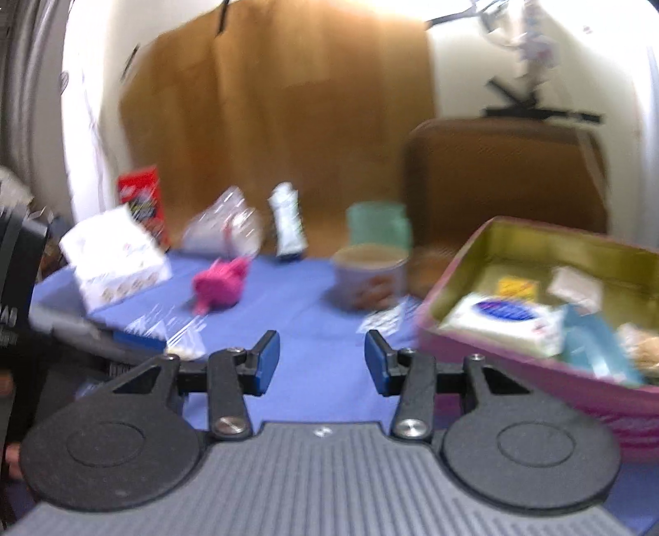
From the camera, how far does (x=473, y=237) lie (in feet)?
1.014

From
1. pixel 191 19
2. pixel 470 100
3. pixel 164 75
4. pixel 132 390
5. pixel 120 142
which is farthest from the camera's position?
pixel 120 142

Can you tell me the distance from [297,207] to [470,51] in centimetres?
40.2

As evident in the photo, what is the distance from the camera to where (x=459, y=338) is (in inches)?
6.18

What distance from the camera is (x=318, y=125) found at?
0.491 metres

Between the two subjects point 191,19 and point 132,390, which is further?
point 191,19

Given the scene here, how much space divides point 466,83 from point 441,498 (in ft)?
1.675

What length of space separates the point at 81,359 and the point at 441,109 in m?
0.523

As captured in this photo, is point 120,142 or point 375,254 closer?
point 375,254

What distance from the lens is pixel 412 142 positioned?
0.436 m

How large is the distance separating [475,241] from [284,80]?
0.417 m

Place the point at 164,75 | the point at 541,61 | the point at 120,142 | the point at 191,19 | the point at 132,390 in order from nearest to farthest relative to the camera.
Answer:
1. the point at 132,390
2. the point at 541,61
3. the point at 191,19
4. the point at 164,75
5. the point at 120,142

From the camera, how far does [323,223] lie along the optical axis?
55.2 centimetres

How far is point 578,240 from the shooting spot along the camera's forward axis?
30.1 centimetres

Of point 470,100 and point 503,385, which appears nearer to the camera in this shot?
point 503,385

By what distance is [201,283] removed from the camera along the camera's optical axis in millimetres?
346

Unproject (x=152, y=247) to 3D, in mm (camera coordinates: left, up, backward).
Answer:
(267, 28, -442)

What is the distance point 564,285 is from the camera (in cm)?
27.4

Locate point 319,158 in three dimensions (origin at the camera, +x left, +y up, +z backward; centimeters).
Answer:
(-0.1, 18.4, -51.3)

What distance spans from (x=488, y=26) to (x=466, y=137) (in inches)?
8.18

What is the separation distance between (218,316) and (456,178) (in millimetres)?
378

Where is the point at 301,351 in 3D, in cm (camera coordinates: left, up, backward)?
(1.6, -7.9, -27.4)

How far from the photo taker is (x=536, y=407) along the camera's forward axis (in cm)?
5.3
